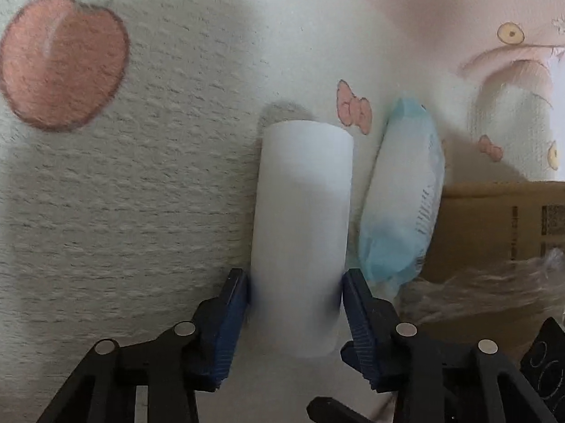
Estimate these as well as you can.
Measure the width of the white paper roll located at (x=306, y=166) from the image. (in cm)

3.9 centimeters

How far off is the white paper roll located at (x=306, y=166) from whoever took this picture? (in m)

0.110 meters

